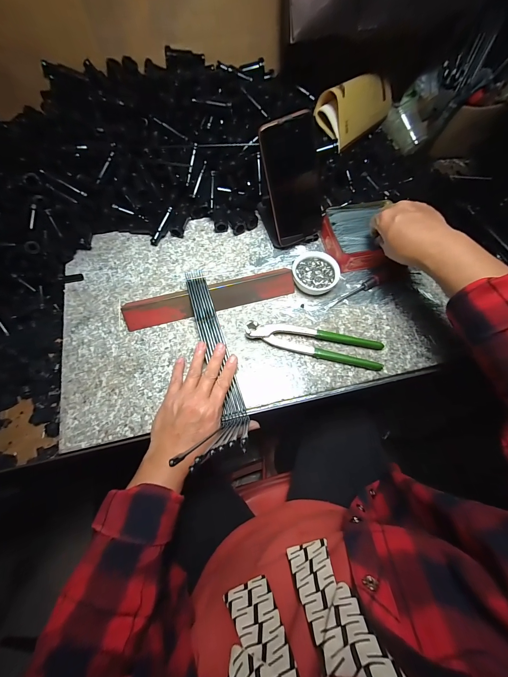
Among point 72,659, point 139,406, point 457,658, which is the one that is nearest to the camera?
point 457,658

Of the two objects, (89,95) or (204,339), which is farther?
(89,95)

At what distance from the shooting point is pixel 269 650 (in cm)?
19.7

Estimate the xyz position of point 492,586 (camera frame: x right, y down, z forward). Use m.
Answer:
(0.158, 0.164, 0.181)

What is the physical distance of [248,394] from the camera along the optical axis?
0.376m

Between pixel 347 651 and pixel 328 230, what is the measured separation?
0.474 m

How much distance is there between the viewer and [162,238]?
48.1 centimetres

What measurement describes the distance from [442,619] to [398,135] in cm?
74.9

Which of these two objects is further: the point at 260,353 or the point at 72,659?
the point at 260,353

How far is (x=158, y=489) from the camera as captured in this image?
293 mm

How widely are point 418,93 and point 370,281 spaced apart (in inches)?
17.33

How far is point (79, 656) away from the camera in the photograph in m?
0.223

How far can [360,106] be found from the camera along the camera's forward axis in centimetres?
49.7

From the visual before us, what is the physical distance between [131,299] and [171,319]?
0.076 meters

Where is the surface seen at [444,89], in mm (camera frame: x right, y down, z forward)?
(359, -472, 518)

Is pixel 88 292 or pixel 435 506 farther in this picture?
pixel 88 292

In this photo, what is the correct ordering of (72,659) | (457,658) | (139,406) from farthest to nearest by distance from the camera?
(139,406) > (72,659) > (457,658)

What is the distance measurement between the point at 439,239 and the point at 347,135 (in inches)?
12.53

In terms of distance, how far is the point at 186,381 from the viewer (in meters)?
0.355

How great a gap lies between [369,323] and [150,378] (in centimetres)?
33.7

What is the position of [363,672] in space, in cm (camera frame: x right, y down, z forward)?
(6.4, 19.5, 16.0)

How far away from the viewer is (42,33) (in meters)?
0.429

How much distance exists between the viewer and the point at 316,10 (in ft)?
1.289
